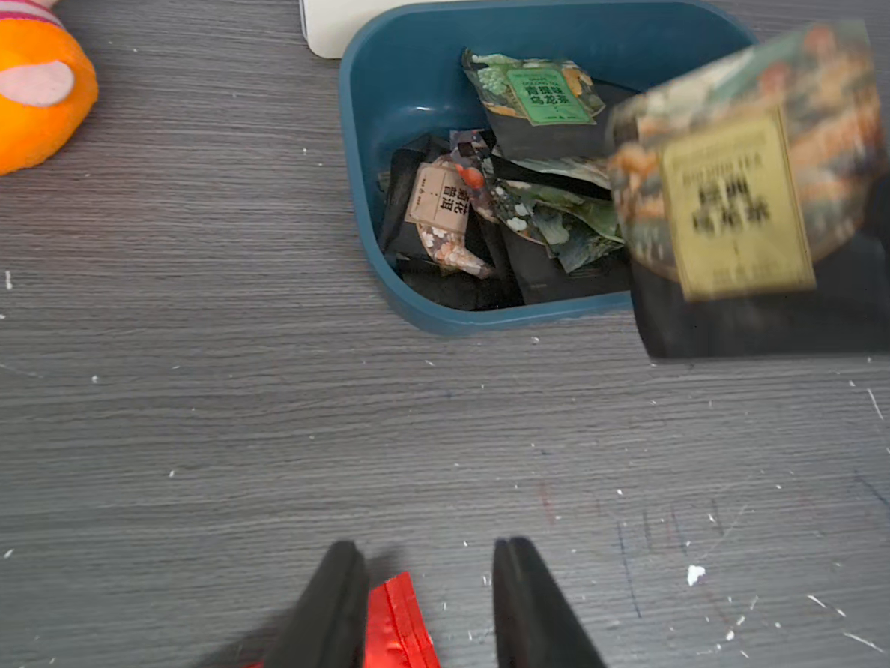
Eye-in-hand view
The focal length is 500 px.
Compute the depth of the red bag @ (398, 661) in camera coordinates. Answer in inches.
8.0
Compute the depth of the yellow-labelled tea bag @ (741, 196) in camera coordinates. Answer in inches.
5.9
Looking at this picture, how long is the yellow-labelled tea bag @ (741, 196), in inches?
1.9
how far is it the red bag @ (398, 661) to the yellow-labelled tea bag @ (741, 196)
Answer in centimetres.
20.3
